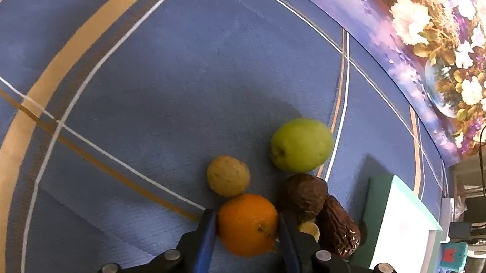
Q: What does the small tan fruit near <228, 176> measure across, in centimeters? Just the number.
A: 2.6
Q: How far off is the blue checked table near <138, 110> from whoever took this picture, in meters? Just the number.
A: 0.120
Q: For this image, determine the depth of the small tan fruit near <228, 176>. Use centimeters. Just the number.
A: 12.0
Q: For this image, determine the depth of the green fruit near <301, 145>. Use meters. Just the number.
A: 0.132
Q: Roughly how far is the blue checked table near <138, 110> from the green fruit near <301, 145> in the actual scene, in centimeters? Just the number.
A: 10.7
